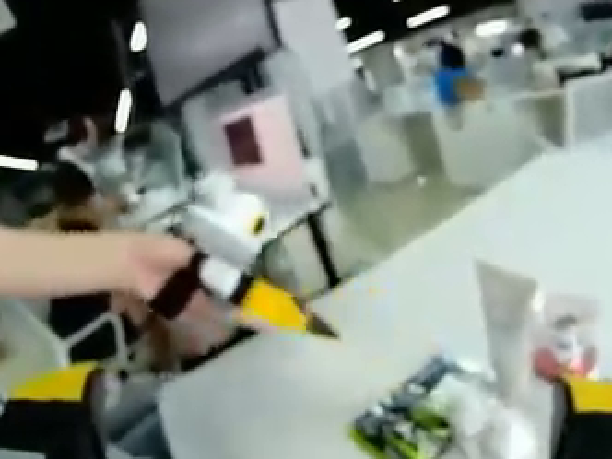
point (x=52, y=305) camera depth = 5 feet
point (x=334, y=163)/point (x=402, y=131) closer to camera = Point (x=402, y=131)
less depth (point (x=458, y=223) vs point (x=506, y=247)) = Point (x=506, y=247)
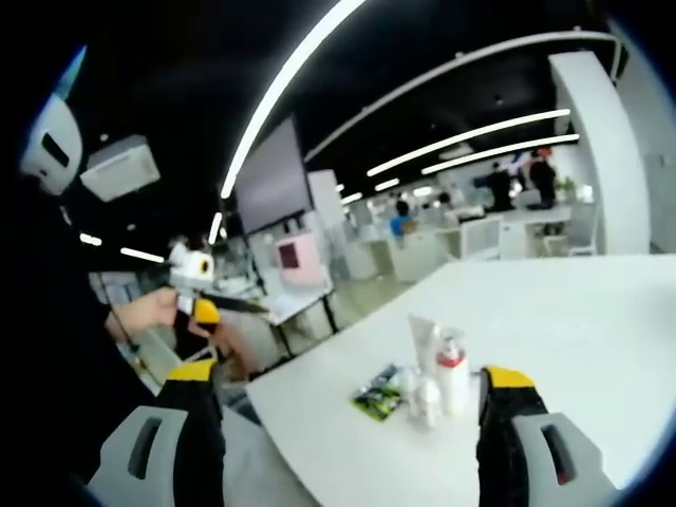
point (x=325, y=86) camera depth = 7 feet
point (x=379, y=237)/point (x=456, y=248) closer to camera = Point (x=456, y=248)
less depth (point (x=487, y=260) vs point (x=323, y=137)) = Point (x=487, y=260)
